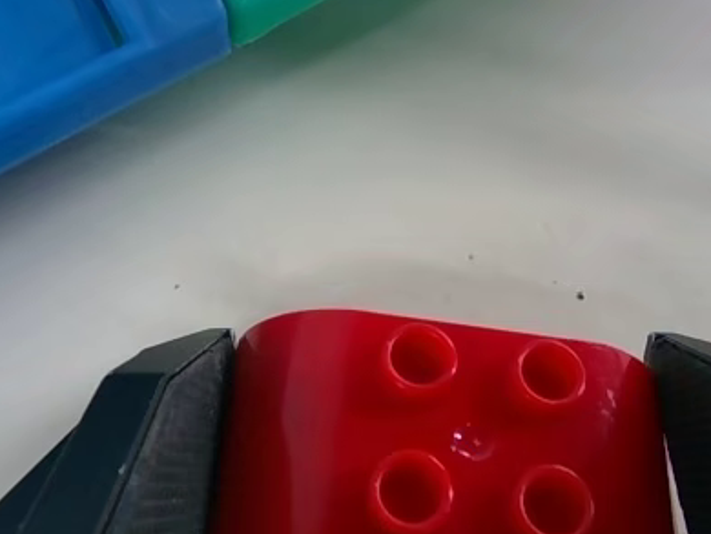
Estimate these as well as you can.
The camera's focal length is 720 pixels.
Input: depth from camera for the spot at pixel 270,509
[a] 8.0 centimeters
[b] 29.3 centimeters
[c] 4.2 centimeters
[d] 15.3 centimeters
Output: [a] 8.0 centimeters
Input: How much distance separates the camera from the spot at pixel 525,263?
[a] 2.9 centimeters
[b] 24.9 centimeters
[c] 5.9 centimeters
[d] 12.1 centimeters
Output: [d] 12.1 centimeters
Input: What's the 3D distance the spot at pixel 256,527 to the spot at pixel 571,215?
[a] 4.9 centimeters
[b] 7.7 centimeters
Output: [b] 7.7 centimeters
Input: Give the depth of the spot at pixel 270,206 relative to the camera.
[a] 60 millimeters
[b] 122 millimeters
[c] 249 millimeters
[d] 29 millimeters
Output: [b] 122 millimeters
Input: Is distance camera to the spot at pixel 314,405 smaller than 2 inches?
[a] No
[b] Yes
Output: [a] No
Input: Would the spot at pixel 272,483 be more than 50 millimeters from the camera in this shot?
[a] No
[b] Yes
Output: [b] Yes
